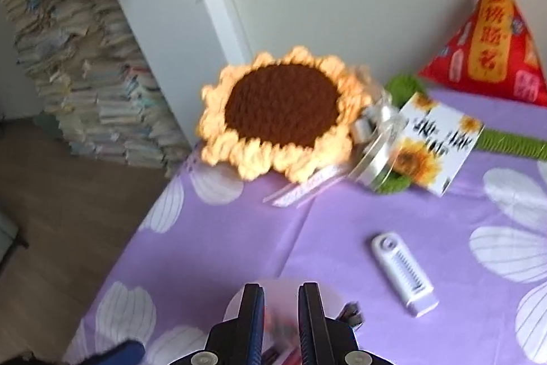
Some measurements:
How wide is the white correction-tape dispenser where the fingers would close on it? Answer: 2.8 centimetres
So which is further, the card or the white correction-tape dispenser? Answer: the card
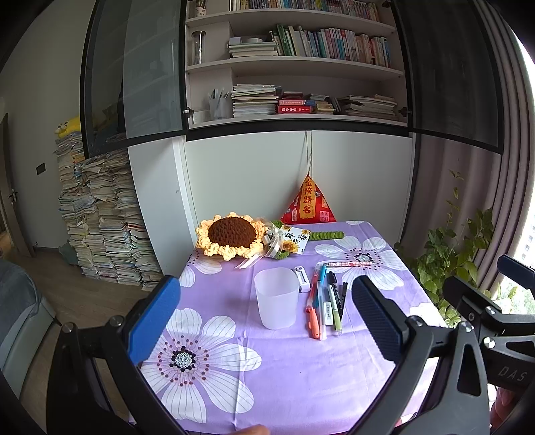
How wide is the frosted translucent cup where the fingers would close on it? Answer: 6.5 centimetres
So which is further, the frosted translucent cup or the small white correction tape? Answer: the small white correction tape
